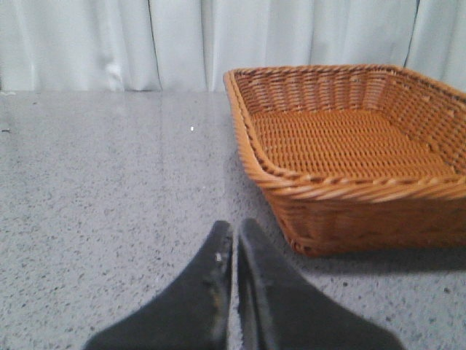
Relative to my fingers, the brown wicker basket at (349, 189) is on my right.
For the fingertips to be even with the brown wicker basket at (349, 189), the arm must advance 0.074 m.
